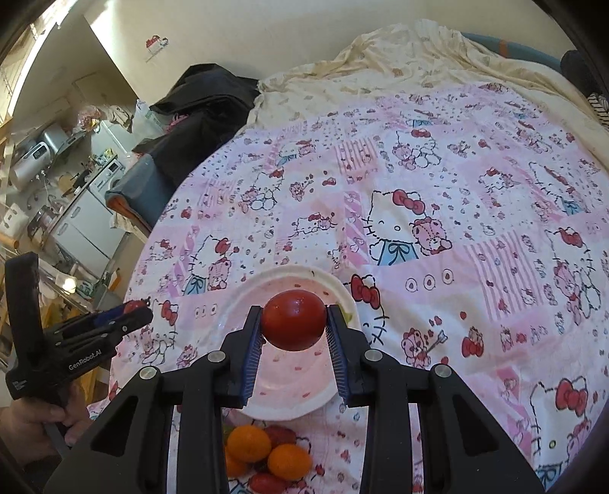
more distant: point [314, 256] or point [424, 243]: point [314, 256]
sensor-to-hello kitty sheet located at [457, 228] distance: 247 millimetres
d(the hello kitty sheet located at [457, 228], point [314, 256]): 200 millimetres
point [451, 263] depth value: 227 millimetres
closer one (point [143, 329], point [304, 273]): point [304, 273]
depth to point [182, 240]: 452 millimetres
